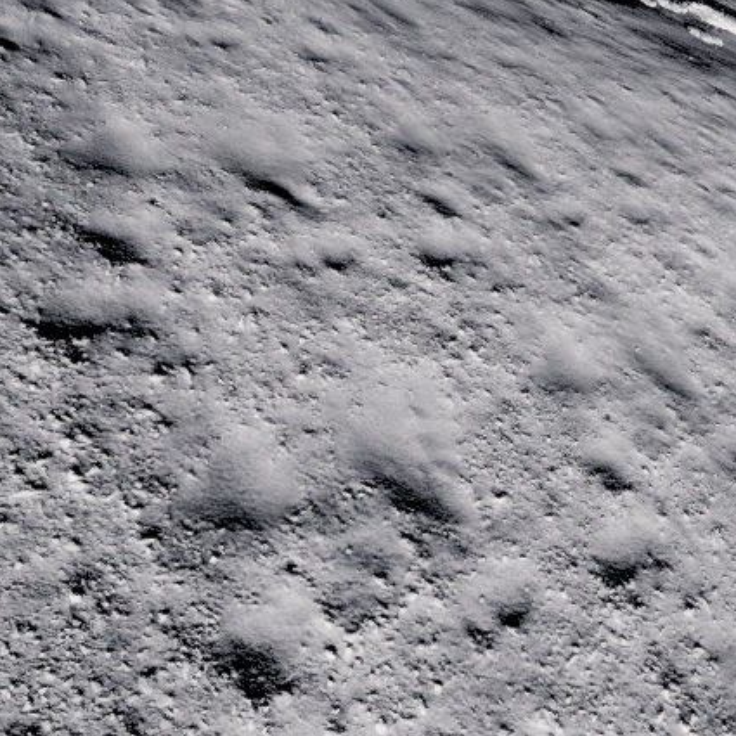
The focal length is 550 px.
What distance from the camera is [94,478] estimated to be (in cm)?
473

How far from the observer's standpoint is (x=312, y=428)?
5.51 meters

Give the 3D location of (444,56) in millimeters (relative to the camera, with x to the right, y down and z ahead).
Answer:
(1420, -5793, 9741)

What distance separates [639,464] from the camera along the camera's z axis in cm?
652

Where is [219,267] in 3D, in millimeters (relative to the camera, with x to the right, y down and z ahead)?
(-1588, -1106, 6042)

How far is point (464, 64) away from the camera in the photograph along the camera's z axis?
9.78 metres

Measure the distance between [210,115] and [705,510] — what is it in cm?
788

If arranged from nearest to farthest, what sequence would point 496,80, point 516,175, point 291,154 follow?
1. point 291,154
2. point 516,175
3. point 496,80

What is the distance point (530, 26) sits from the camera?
11587mm

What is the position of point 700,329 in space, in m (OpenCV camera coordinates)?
(5.03, -0.59, 8.00)

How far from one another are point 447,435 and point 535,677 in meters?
2.30

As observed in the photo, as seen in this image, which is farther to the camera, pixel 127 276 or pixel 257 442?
pixel 127 276

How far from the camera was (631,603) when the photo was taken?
5678mm

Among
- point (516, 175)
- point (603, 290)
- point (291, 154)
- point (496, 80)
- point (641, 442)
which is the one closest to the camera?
point (641, 442)

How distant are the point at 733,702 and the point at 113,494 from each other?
616cm

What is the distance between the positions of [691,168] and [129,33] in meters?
10.00

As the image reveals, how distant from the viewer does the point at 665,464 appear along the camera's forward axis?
6.64 m

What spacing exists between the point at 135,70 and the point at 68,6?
1.42m

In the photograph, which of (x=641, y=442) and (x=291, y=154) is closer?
(x=641, y=442)

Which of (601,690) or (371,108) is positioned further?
(371,108)

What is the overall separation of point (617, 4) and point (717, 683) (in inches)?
650

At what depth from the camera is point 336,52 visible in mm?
8684

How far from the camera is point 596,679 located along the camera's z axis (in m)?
5.24
